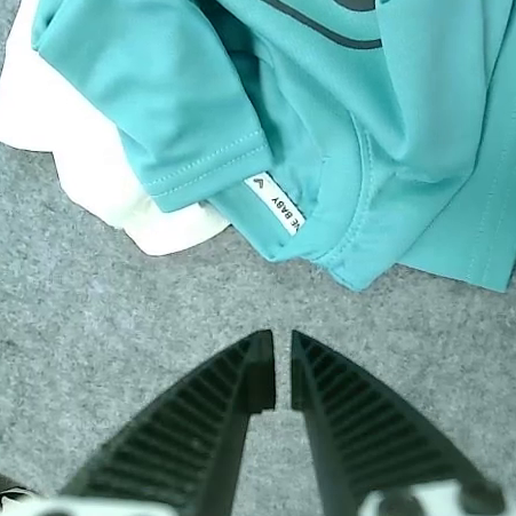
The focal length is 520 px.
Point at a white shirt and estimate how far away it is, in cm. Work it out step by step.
Location: (20, 119)
Endpoints: (6, 50), (164, 254)
Apparent size = √((164 − 6)² + (254 − 50)²) = 258 px
True size ≈ 13.2 cm
Depth = focal length × true size ÷ apparent size = 520 × 13.2 ÷ 258 = 26.6 cm
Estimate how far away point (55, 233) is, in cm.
27.7
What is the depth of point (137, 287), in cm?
27.1
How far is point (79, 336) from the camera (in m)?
0.280
